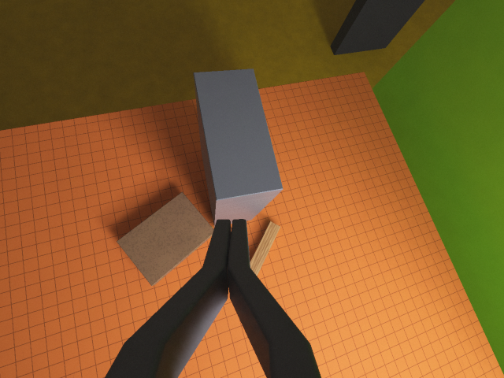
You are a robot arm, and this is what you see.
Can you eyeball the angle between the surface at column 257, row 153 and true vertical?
About 90°
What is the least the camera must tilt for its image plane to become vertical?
About 72°
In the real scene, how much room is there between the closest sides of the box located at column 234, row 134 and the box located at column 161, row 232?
About 5 mm
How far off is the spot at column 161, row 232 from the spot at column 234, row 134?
About 236 mm
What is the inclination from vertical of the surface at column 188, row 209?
About 90°
